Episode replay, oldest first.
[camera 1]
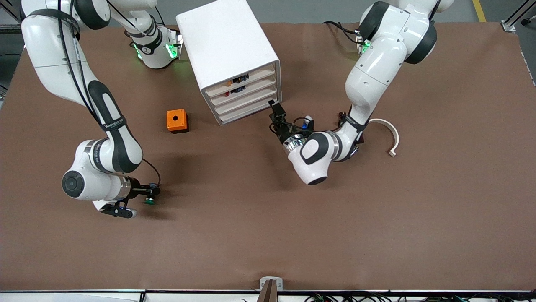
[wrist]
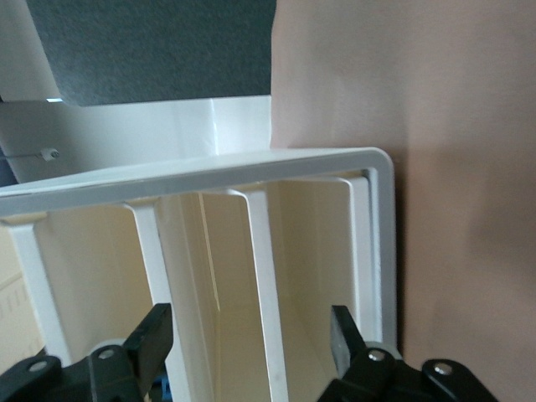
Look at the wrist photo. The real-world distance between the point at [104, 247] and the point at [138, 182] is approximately 0.103 m.
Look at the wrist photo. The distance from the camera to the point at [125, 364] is 0.102 m.
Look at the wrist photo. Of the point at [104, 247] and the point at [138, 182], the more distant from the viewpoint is the point at [104, 247].
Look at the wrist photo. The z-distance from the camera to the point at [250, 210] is 0.201 m.
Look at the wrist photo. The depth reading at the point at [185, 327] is 0.232 m.
